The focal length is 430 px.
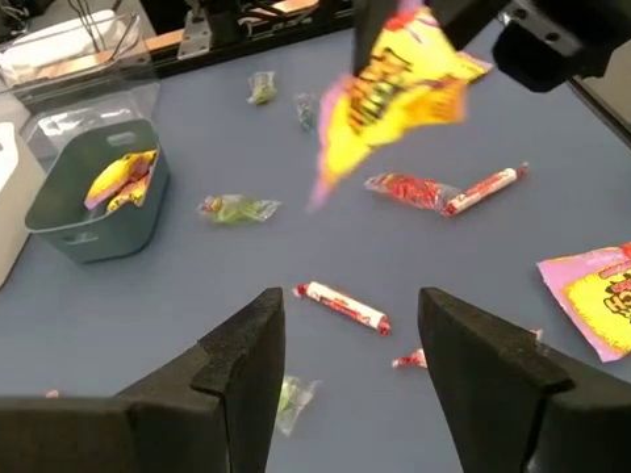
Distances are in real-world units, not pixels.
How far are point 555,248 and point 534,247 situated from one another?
1.4 cm

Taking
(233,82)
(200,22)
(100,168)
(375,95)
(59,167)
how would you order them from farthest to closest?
1. (200,22)
2. (233,82)
3. (100,168)
4. (59,167)
5. (375,95)

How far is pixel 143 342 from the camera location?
332mm

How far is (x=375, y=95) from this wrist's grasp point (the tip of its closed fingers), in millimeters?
90

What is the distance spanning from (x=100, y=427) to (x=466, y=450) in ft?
0.23

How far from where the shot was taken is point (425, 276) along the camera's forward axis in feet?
1.04

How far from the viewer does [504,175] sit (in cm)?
35.6

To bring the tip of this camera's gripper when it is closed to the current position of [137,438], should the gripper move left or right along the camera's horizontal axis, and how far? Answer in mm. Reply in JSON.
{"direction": "left", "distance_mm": 24}

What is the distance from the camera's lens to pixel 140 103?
54.7cm

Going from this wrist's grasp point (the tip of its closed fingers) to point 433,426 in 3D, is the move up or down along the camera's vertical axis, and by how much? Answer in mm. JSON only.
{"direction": "down", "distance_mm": 92}

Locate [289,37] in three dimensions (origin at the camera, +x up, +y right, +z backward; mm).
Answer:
(294, -38, -629)

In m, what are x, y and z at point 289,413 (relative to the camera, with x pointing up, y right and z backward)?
(-0.111, -0.016, -0.266)

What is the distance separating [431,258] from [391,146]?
0.15m

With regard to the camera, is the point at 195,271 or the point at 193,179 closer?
the point at 195,271

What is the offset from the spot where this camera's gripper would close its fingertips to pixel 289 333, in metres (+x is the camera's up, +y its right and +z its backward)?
(-0.050, -0.028, -0.201)

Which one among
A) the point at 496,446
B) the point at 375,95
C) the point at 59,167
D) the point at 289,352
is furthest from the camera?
the point at 59,167

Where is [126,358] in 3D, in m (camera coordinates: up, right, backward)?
(-0.094, -0.146, -0.326)

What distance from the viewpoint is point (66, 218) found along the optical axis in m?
0.42

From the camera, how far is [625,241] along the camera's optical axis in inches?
11.98

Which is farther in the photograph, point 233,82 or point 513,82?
point 233,82

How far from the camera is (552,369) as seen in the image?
0.06m

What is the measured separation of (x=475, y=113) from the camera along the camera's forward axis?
0.43 m

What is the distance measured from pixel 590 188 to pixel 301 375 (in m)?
0.27

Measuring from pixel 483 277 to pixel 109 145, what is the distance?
16.09 inches

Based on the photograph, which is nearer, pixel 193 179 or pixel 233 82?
pixel 193 179

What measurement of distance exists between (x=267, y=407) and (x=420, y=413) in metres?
0.20

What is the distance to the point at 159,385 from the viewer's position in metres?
0.06
